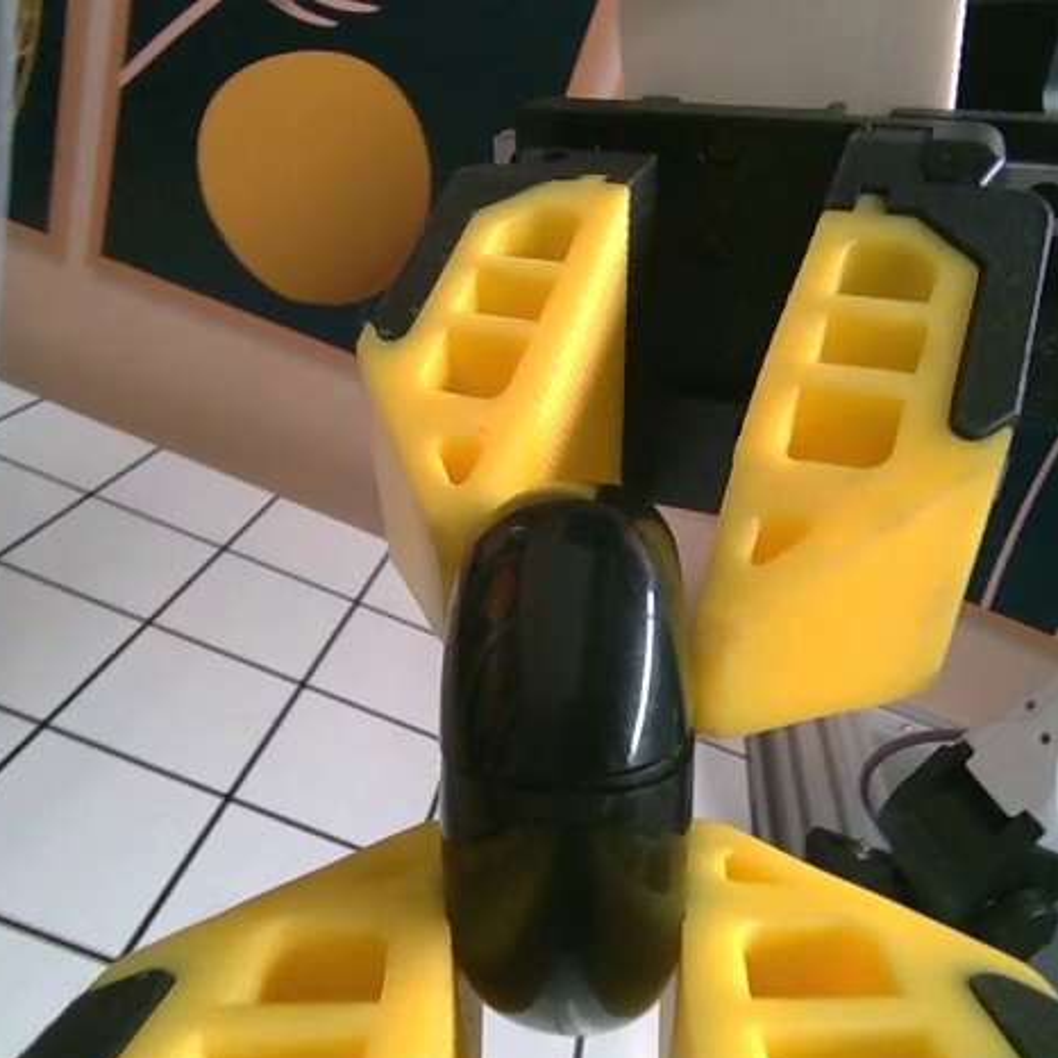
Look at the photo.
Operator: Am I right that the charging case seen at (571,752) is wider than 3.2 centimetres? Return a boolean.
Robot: false
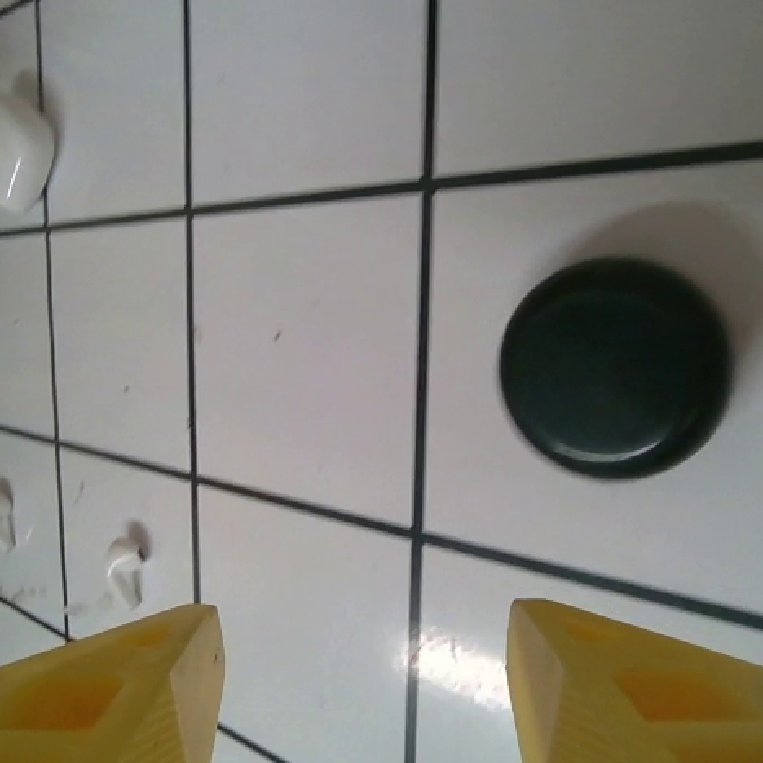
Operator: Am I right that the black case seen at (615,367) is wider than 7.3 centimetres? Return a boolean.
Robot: false
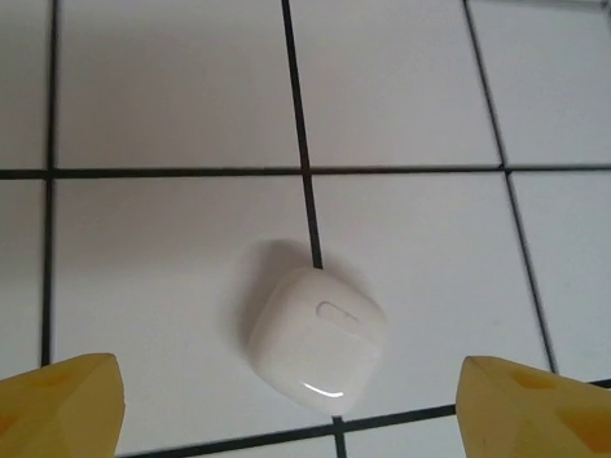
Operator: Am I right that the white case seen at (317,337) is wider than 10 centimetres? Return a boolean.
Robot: false
